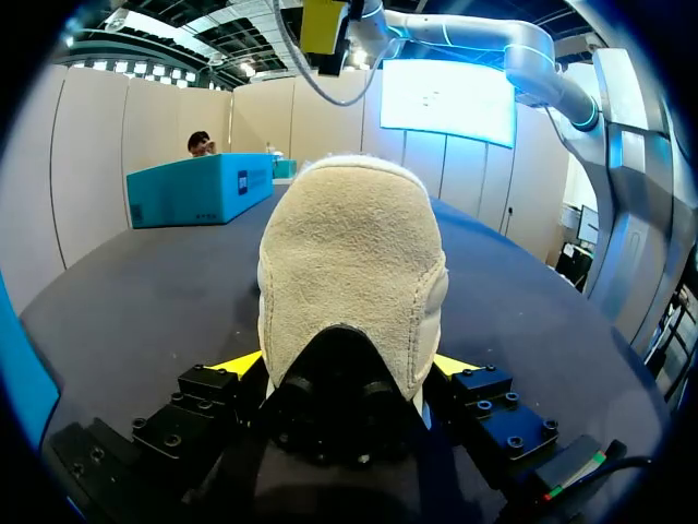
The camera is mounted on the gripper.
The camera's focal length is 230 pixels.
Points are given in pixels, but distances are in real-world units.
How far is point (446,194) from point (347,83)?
approx. 1502 mm

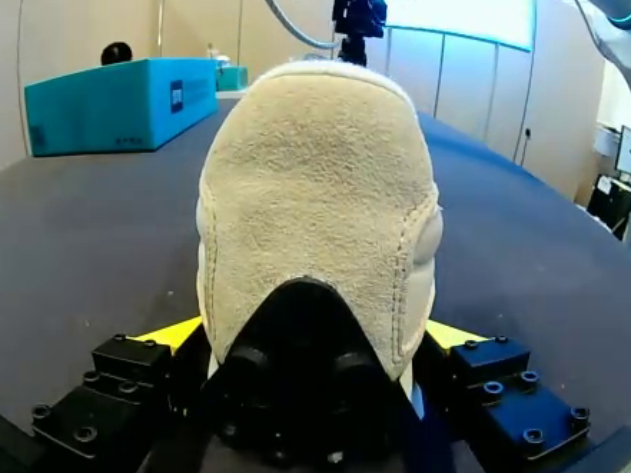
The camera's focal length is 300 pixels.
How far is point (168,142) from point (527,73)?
approx. 2491 mm

